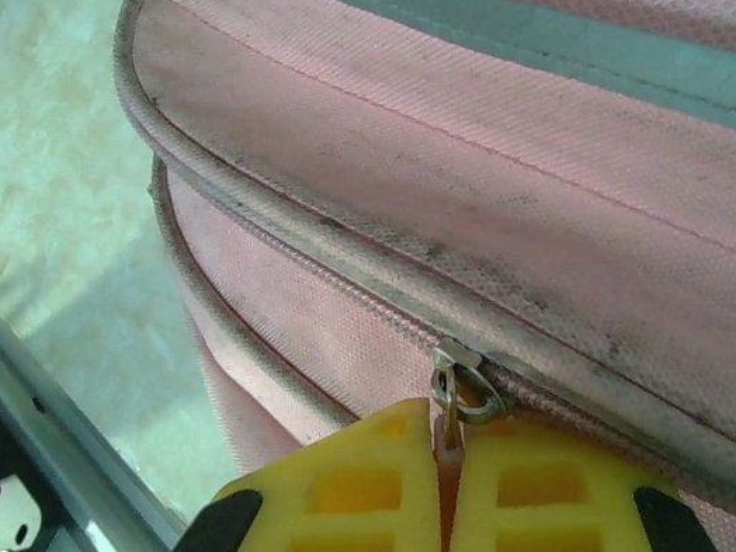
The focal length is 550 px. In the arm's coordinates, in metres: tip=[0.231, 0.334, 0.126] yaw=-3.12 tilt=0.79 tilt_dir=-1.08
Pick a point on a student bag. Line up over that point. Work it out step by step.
Student bag: at (547, 202)
Going straight down, the gripper lands at: (569, 392)
Offset right in the image: about 0.022 m (as if seen from straight overhead; perspective puts the point's pixel left of the landing spot)
Offset up in the image: about 0.037 m
Image right, in the arm's axes = (cos(yaw), sin(yaw)) = (cos(-3.12), sin(-3.12)) = (-1.000, -0.022)
Image up, in the arm's axes = (-sin(yaw), cos(yaw)) = (0.022, -1.000)
Move = offset right * image right + offset up * image up = 0.022 * (-1.000, -0.022) + 0.037 * (0.022, -1.000) = (-0.021, -0.037) m
Goal = tip + move = (0.231, 0.334) + (-0.021, -0.037) = (0.210, 0.297) m
Length of the move = sqrt((-0.021)^2 + (-0.037)^2) = 0.043 m
Lined up already (within 0.02 m)? 0.043 >= 0.02, so no
